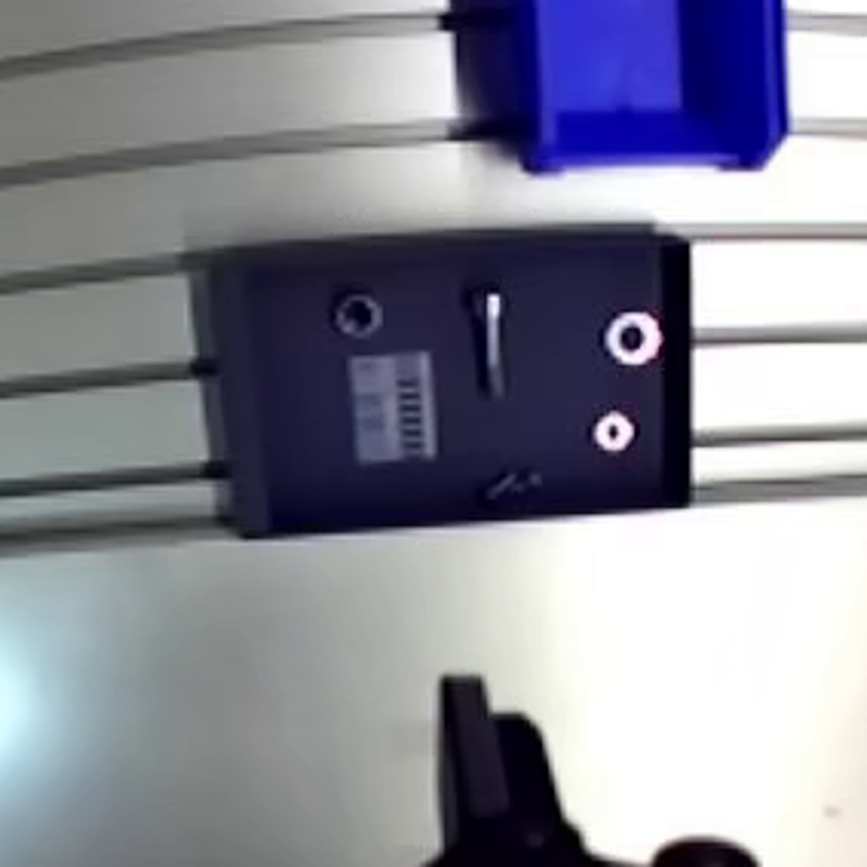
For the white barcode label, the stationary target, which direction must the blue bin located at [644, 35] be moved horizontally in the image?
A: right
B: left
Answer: B: left
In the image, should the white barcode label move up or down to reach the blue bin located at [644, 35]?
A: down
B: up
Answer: B: up
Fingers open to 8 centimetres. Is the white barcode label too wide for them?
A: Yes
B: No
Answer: B: No
